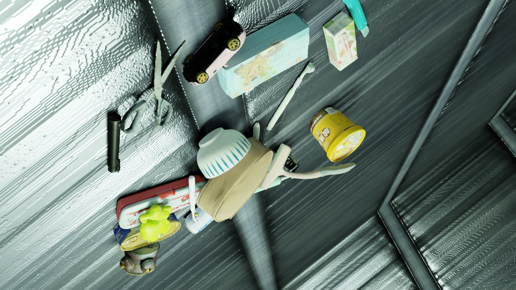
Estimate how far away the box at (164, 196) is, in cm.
82.4
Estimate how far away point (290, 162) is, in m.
0.986
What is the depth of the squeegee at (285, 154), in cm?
97.1
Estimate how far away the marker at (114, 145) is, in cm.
62.5
